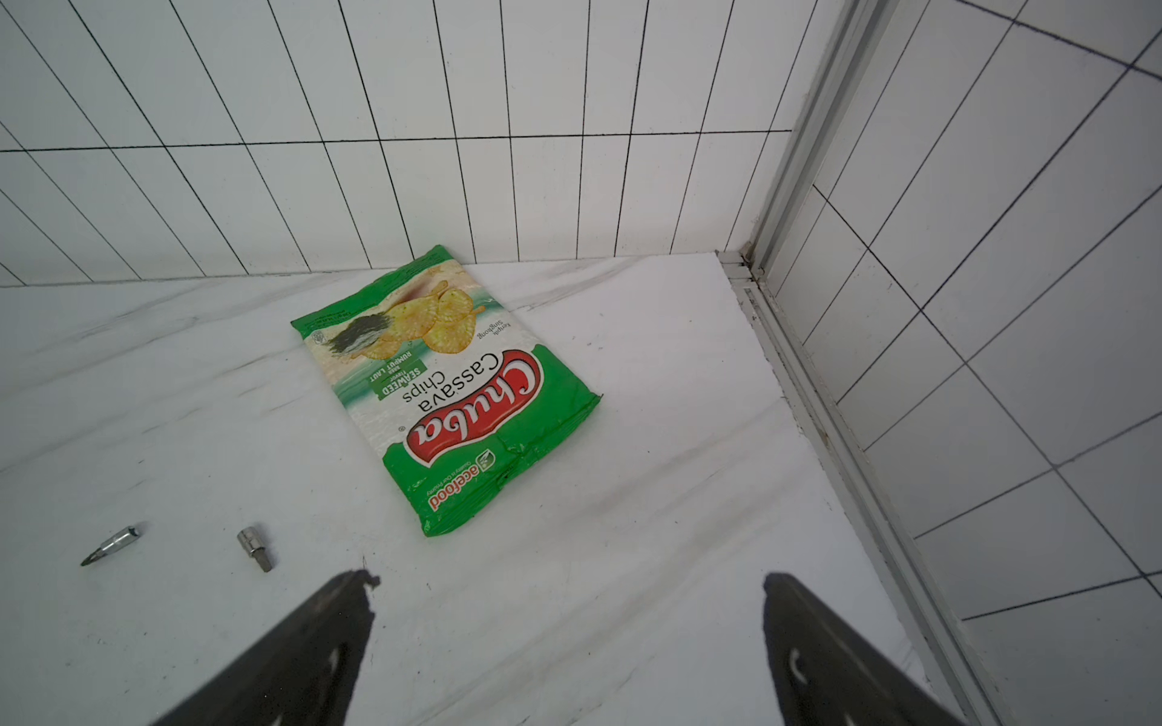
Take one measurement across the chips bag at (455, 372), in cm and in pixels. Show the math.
Physical span ≈ 17.1 cm
Edges: (362, 432), (524, 329)
Span in the image = √((524 - 362)² + (432 - 329)²) = 192 px
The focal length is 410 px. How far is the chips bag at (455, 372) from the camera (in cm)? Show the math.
Distance = focal length × physical span / span in the image = 410 × 17.1 / 192 = 36.5 cm
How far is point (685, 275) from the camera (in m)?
0.508
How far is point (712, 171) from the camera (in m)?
0.478
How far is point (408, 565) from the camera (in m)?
0.299
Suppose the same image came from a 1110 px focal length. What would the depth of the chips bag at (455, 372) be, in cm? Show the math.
Distance = focal length × physical span / span in the image = 1110 × 17.1 / 192 = 98.9 cm
